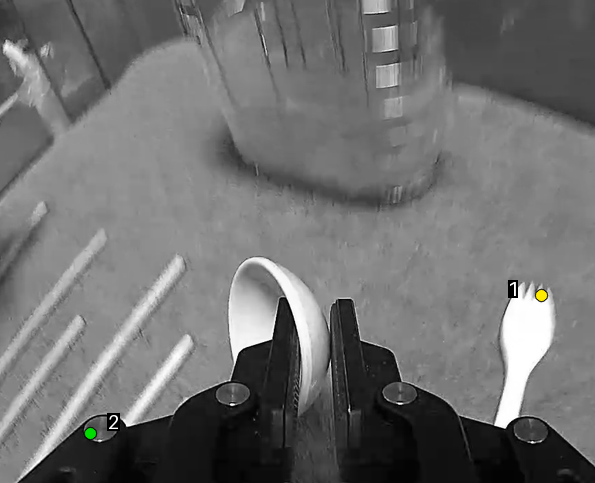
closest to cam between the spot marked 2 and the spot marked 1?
The spot marked 2.
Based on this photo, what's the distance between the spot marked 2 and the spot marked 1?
219mm.
